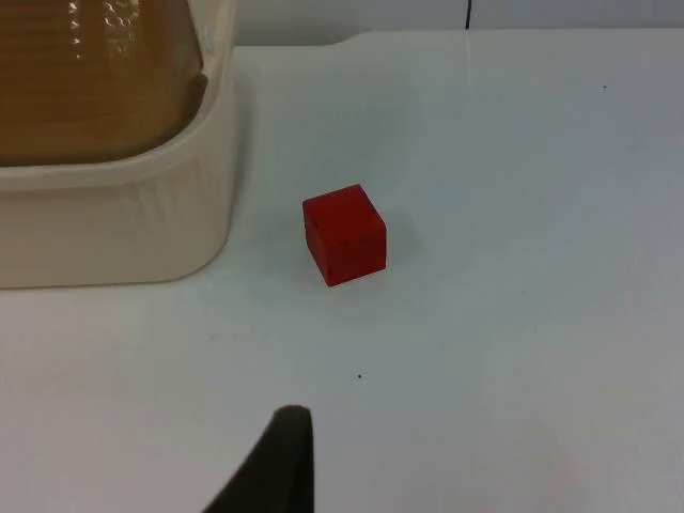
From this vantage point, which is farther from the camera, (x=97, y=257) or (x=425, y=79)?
(x=425, y=79)

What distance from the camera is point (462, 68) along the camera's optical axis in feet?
2.239

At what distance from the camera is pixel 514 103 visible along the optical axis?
2.104 ft

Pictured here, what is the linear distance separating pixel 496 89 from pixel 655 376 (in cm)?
34.1

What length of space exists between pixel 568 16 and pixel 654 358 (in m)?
0.435

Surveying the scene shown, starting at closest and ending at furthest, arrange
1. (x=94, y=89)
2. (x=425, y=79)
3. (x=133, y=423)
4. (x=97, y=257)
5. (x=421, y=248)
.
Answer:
1. (x=94, y=89)
2. (x=133, y=423)
3. (x=97, y=257)
4. (x=421, y=248)
5. (x=425, y=79)

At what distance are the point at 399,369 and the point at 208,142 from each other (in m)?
0.200

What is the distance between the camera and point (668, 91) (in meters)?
0.644

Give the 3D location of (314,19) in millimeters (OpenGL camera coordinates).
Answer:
(-29, 286, -732)

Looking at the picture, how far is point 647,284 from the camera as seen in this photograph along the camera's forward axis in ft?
1.606

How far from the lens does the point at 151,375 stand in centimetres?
45.4

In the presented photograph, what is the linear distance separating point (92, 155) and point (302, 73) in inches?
13.48

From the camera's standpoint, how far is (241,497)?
8.3cm

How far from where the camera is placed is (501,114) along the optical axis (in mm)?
631

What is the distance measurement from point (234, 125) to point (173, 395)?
0.250 metres

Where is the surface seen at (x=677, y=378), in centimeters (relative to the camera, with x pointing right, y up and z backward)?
(22.3, -6.9, -43.7)

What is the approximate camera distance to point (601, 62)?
26.81 inches

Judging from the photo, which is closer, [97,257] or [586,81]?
[97,257]

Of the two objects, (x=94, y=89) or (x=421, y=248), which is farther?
(x=421, y=248)

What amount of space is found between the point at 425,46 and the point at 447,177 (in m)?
0.215

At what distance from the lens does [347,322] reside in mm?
477

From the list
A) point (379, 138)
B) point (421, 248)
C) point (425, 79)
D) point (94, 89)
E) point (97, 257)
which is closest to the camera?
point (94, 89)

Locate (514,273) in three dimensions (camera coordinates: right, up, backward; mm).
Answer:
(133, 2, -501)
